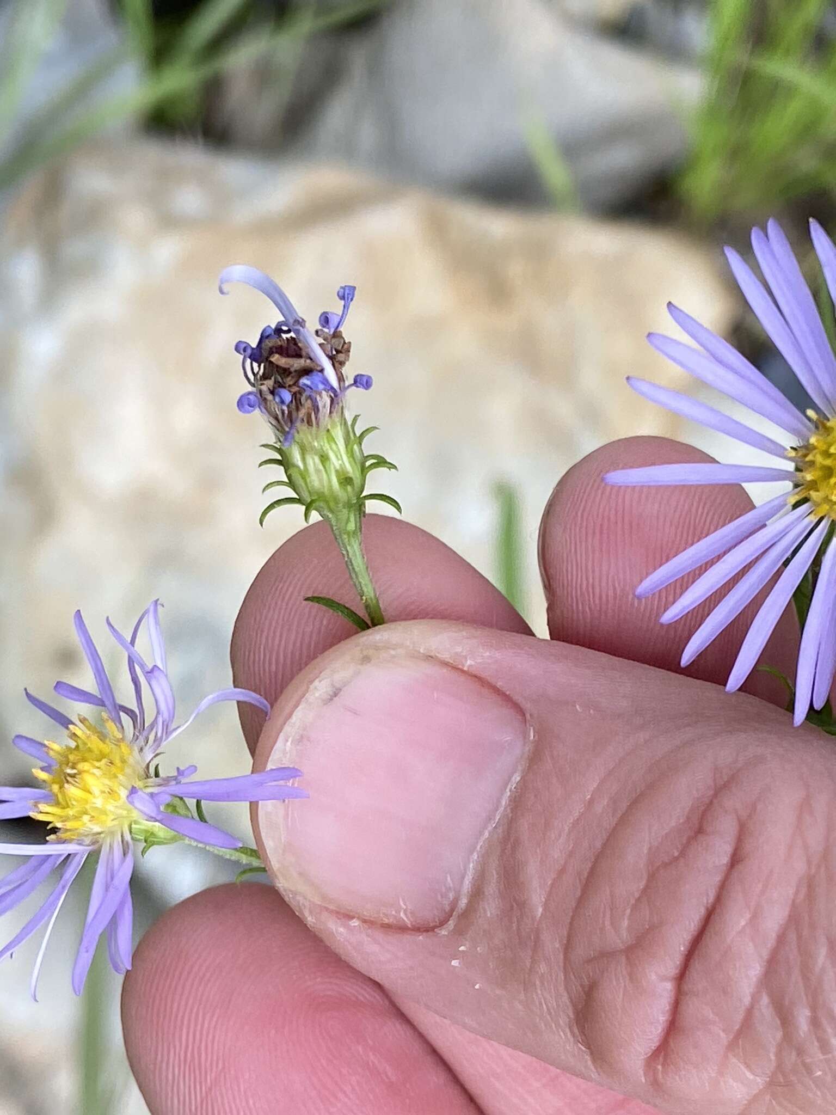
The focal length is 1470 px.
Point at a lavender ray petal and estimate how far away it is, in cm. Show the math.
Location: (697, 474)
Edges: (606, 476), (795, 474)
Size in pixels = √((795 − 606)² + (476 − 474)²) = 189 px
True size ≈ 1.2 cm
Depth = focal length × true size ÷ size in pixels = 1470 × 1.2 ÷ 189 = 9.3 cm
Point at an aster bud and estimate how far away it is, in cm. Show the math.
Location: (312, 418)
Edges: (259, 271), (373, 622)
Size in pixels = √((373 − 259)² + (622 − 271)²) = 369 px
True size ≈ 2.4 cm
Depth = focal length × true size ÷ size in pixels = 1470 × 2.4 ÷ 369 = 9.6 cm
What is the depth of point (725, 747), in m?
0.09
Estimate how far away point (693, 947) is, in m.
0.08
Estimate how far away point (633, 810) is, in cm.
8.8
